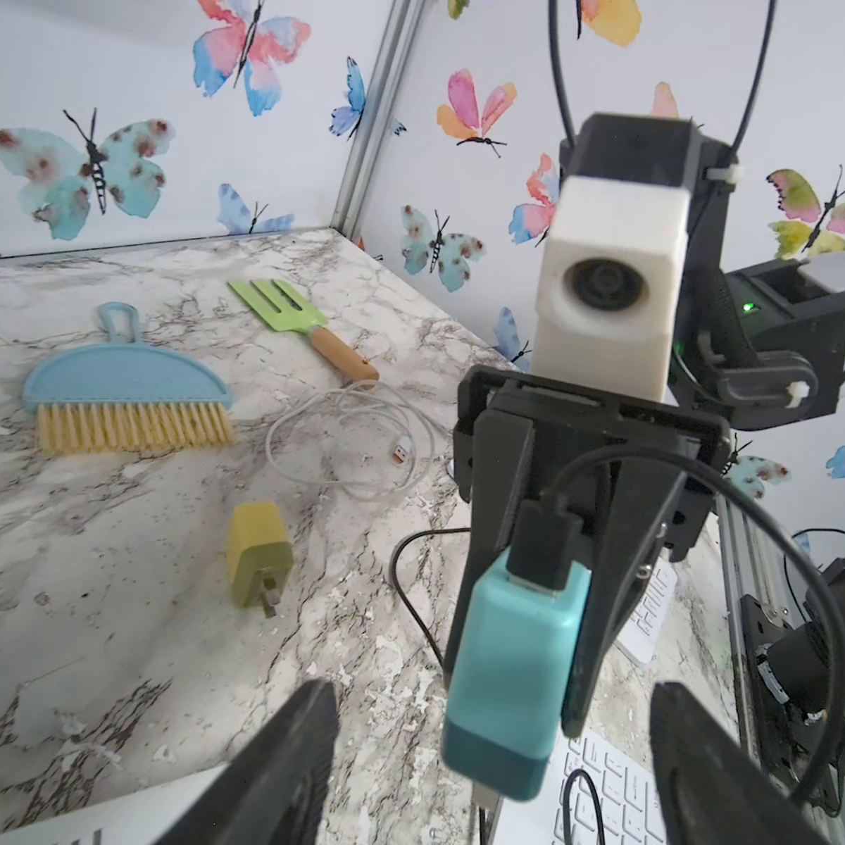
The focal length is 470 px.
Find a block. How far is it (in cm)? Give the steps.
Pixel: (512, 674)
Edges: (454, 662), (567, 686)
Size in the image = √((567 - 454)² + (686 - 662)²) = 116 px
Physical size ≈ 2.5 cm
Distance = focal length × physical size / size in the image = 470 × 2.5 / 116 = 10.1 cm
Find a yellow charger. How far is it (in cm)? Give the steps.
Pixel: (257, 553)
Edges: (226, 563), (293, 555)
Size in the image = √((293 - 226)² + (563 - 555)²) = 67 px
Physical size ≈ 3.9 cm
Distance = focal length × physical size / size in the image = 470 × 3.9 / 67 = 27.4 cm
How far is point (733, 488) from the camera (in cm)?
13.8
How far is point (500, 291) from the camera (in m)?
0.771
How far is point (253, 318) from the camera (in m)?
0.491
